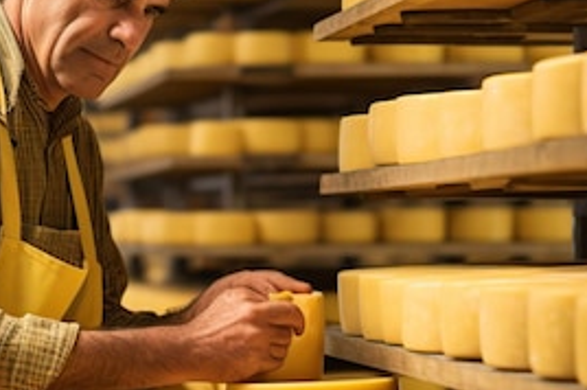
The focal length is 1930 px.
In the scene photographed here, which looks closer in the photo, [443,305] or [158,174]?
[443,305]

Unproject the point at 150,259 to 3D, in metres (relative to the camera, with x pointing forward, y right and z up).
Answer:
(8.37, -0.62, -0.28)

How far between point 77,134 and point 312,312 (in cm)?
69

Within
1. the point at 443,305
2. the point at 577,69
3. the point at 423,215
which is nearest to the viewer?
the point at 577,69

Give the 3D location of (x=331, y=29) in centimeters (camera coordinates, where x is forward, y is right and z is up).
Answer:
(365, 7, 31)

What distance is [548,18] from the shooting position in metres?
3.43

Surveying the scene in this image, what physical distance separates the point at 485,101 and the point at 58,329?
0.78m

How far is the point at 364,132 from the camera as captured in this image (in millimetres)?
3577

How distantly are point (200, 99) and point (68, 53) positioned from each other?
4303mm

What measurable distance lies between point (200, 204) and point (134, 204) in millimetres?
838

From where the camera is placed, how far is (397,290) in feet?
10.5

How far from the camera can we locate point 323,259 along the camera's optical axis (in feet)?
21.3

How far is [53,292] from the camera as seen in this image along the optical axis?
3394 millimetres

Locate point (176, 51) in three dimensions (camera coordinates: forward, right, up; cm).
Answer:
(679, -41, 51)

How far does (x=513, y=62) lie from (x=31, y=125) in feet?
9.73

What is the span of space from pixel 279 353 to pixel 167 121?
508cm

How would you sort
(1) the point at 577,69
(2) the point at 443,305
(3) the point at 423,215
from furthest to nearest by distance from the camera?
(3) the point at 423,215, (2) the point at 443,305, (1) the point at 577,69

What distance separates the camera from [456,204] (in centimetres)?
656

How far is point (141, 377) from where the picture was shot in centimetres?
313

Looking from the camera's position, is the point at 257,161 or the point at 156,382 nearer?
the point at 156,382

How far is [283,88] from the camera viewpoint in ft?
23.1

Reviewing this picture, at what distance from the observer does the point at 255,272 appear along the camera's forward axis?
3485 mm

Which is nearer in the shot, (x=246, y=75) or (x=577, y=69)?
(x=577, y=69)
